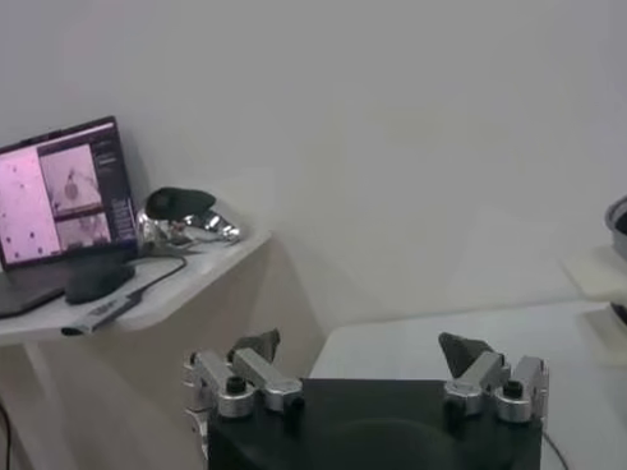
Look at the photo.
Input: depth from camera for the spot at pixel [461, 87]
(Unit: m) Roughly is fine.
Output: Somewhere near 0.63m.
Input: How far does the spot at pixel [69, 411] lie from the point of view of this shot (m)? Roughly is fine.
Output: Roughly 1.02m.
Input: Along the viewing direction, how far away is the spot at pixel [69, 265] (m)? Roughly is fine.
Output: Close to 0.79m.
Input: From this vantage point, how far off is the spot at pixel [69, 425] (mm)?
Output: Estimated at 1026mm.
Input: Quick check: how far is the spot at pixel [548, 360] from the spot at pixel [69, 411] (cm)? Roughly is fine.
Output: About 104cm.
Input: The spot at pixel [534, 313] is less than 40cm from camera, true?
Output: No
